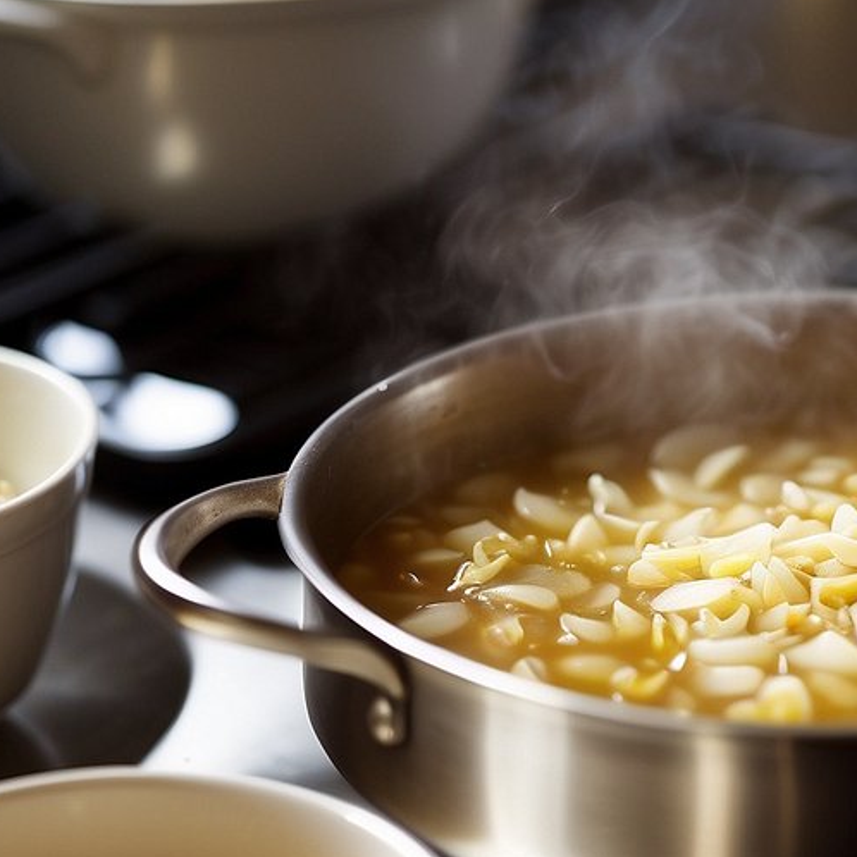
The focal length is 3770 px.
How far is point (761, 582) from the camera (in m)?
0.964
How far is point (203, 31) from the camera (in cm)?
120.7
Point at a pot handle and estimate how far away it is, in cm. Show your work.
Pixel: (257, 628)
Opposite edges: (159, 517), (405, 721)
Apparent size = √((405 − 159)² + (721 − 517)²) = 320 px
Real size ≈ 7.4 cm
Distance from the camera = focal length × real size / apparent size = 3770 × 7.4 / 320 = 87.2 cm
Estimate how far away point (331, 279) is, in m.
1.320
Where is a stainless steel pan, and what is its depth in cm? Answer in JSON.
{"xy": [802, 789], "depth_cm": 82.0}
